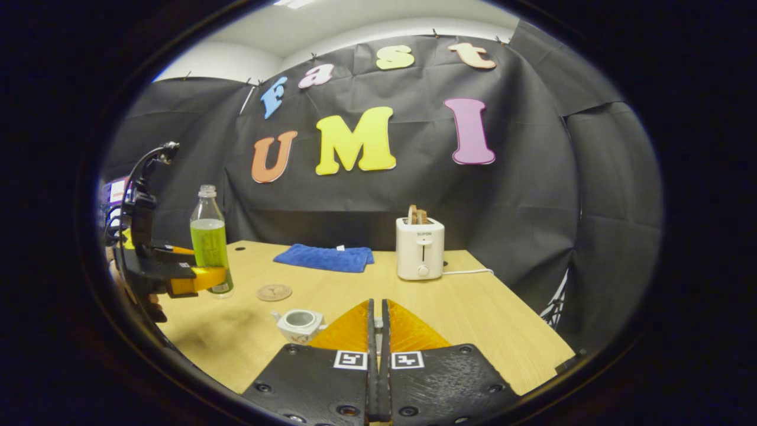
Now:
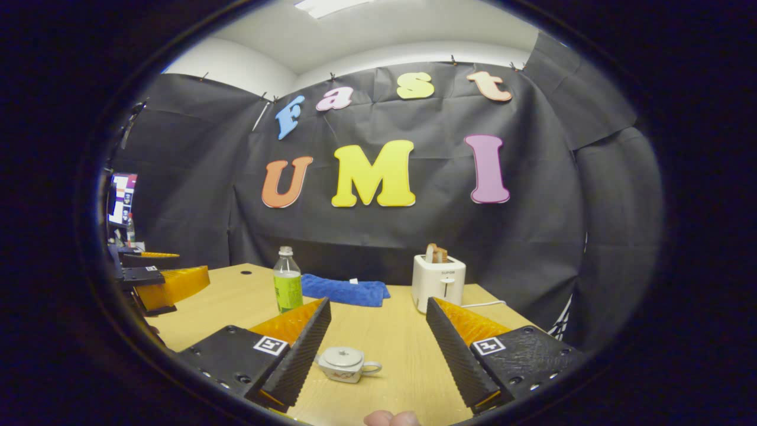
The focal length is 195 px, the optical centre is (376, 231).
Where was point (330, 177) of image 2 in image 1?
[313, 147]
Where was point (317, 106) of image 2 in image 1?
[299, 84]
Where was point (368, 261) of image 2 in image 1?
[355, 228]
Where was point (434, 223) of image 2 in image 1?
[417, 185]
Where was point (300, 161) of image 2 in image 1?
[285, 136]
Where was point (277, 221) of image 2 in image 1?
[266, 195]
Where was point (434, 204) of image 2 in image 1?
[416, 166]
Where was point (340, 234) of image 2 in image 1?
[325, 203]
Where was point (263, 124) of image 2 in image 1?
[249, 107]
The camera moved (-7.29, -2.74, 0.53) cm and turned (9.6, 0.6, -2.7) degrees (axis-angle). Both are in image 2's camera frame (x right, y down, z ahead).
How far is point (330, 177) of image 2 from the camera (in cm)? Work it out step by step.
Match in image 1: (313, 147)
Lens distortion: too large to triangulate
Estimated depth ≈ 87.6 cm
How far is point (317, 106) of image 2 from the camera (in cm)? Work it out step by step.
Match in image 1: (299, 84)
Lens distortion: too large to triangulate
Estimated depth ≈ 96.3 cm
